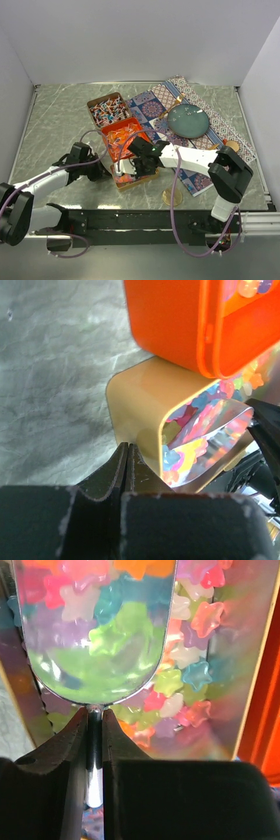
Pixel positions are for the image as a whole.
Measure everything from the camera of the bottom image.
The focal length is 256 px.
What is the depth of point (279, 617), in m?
0.111
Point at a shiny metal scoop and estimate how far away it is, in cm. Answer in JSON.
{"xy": [93, 626], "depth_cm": 11.1}
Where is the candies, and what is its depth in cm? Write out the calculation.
Pixel: (184, 677)
Edges: (186, 683), (208, 667)
Apparent size = √((208 − 186)² + (683 − 667)²) = 27 px
Physical size ≈ 1.7 cm
Distance from the camera = focal length × physical size / apparent size = 256 × 1.7 / 27 = 16.1 cm
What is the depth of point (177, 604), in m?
0.135
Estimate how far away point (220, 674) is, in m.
0.152
